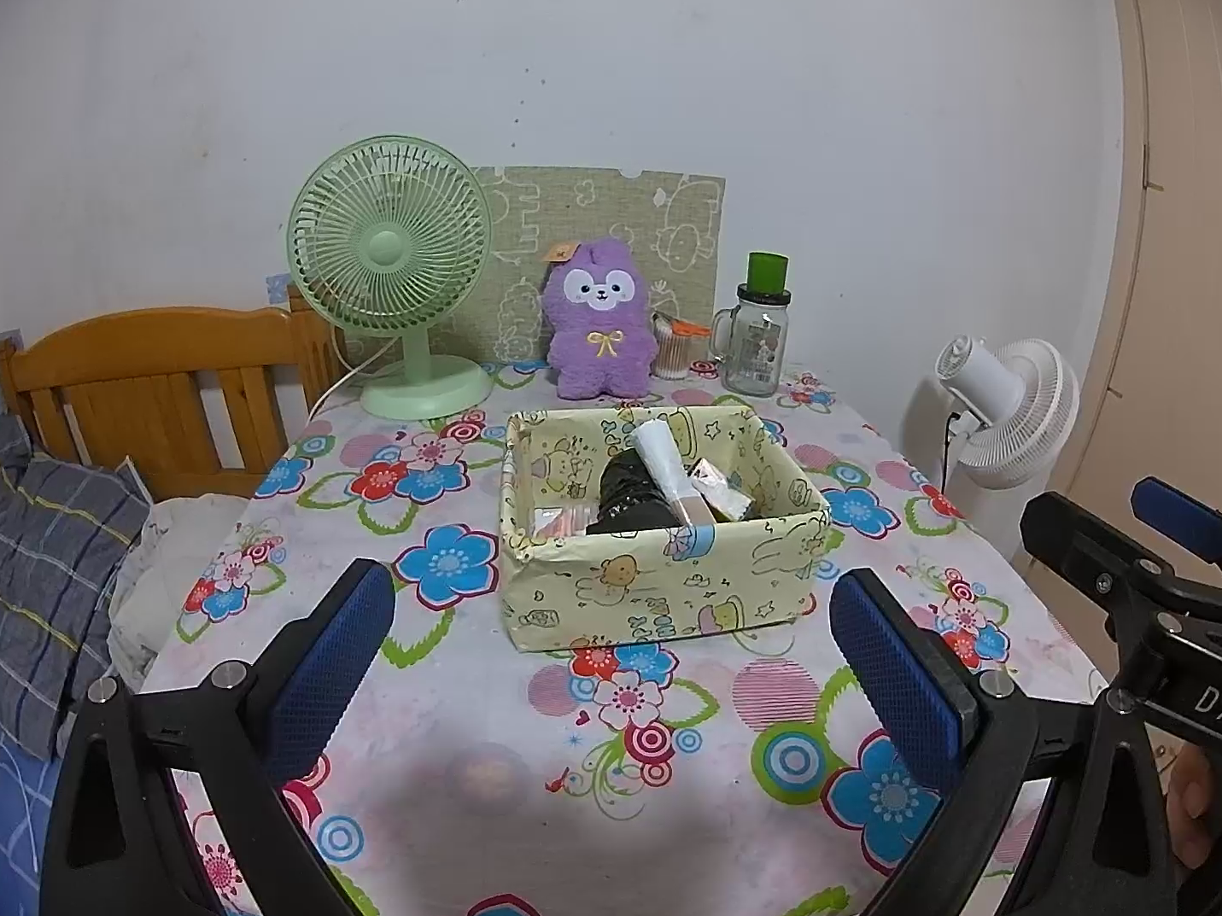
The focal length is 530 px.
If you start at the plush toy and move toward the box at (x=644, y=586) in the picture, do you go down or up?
down

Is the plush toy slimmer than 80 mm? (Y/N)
N

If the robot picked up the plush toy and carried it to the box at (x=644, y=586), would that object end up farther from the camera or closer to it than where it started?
closer

